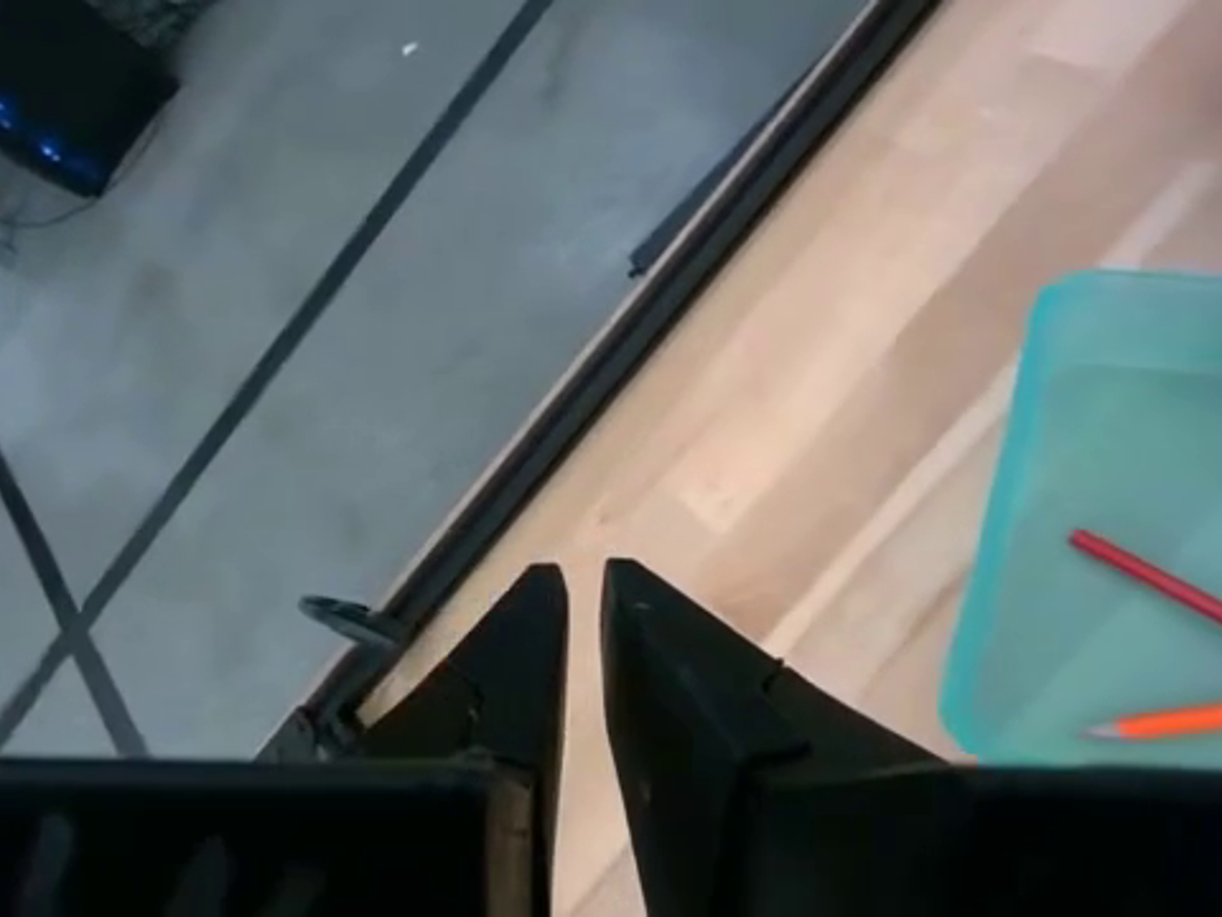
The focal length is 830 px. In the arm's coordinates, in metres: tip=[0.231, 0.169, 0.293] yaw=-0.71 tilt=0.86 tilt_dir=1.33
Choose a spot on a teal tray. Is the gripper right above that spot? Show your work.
Teal tray: at (1154, 436)
Going straight down, the gripper lands at: (848, 751)
Gap right in the image: about 0.141 m
Gap up in the image: about 0.120 m
Image right, in the arm's axes = (cos(yaw), sin(yaw)) = (cos(-0.71), sin(-0.71)) = (0.758, -0.652)
Image up, in the arm's axes = (-sin(yaw), cos(yaw)) = (0.652, 0.758)
Move = gap right * image right + gap up * image up = 0.141 * (0.758, -0.652) + 0.120 * (0.652, 0.758) = (0.185, -0.001) m
New position = tip + move = (0.231, 0.169) + (0.185, -0.001) = (0.416, 0.168) m
Length of the move = sqrt(0.185^2 + (-0.001)^2) = 0.185 m
Lined up (within 0.02 m)? 0.185 >= 0.02, so no
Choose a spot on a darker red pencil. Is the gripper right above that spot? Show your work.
Darker red pencil: at (1085, 538)
Going straight down, the gripper lands at: (848, 751)
Gap right in the image: about 0.107 m
Gap up in the image: about 0.081 m
Image right, in the arm's axes = (cos(yaw), sin(yaw)) = (cos(-0.71), sin(-0.71)) = (0.758, -0.652)
Image up, in the arm's axes = (-sin(yaw), cos(yaw)) = (0.652, 0.758)
Move = gap right * image right + gap up * image up = 0.107 * (0.758, -0.652) + 0.081 * (0.652, 0.758) = (0.134, -0.008) m
New position = tip + move = (0.231, 0.169) + (0.134, -0.008) = (0.365, 0.161) m
Length of the move = sqrt(0.134^2 + (-0.008)^2) = 0.134 m
Lined up (within 0.02 m)? 0.134 >= 0.02, so no
